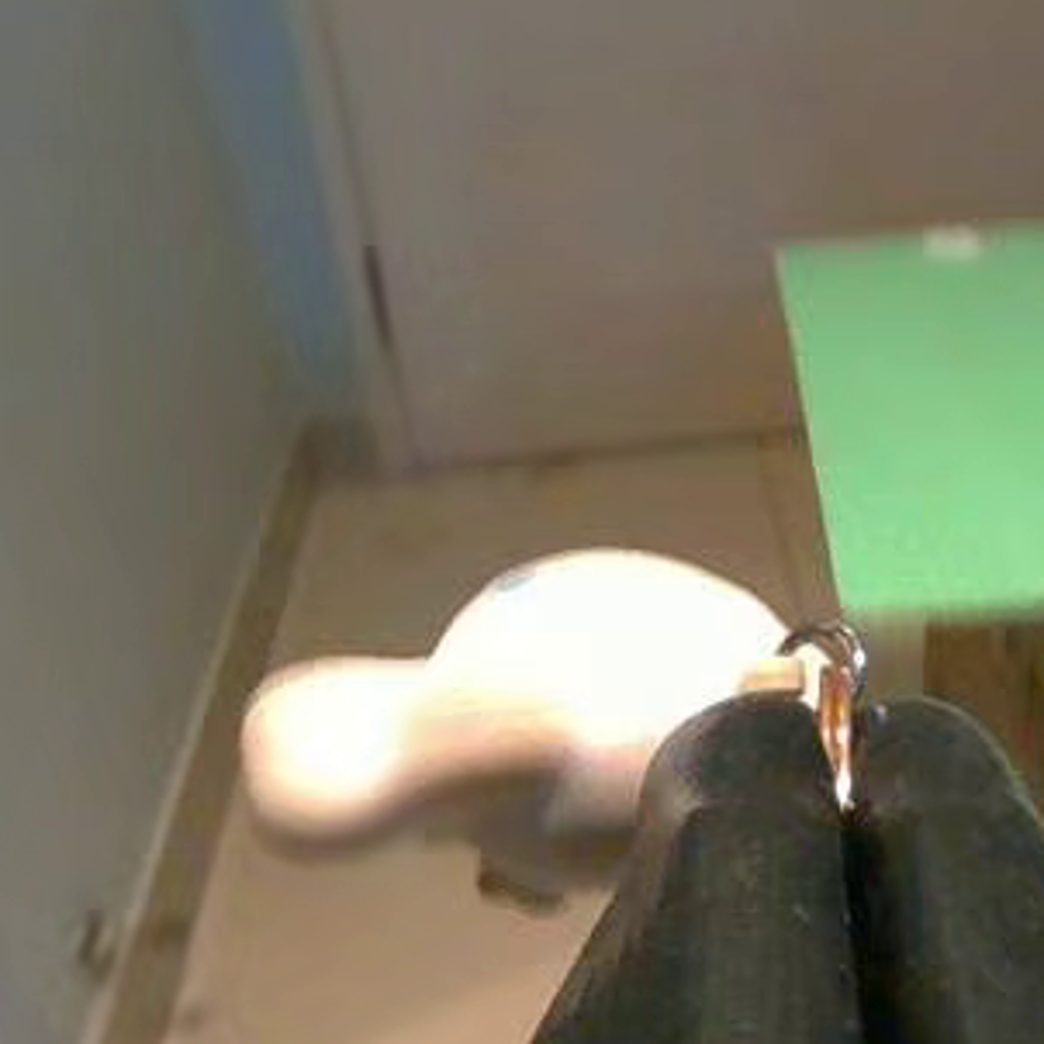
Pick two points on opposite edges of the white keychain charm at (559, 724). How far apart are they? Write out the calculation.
Real span ~ 4.3 cm
Opposite edges: (283, 842), (783, 629)
Apparent span = sqrt((783 - 283)**2 + (842 - 629)**2) = 543 px
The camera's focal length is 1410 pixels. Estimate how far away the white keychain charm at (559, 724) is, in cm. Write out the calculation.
Distance from the camera = focal length * real span / apparent span = 1410 * 4.3 / 543 = 11.2 cm
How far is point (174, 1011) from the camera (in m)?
1.029
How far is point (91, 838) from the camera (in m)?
0.941
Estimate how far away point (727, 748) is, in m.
0.082
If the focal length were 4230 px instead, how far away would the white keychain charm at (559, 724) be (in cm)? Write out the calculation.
Distance from the camera = focal length * real span / apparent span = 4230 * 4.3 / 543 = 33.5 cm
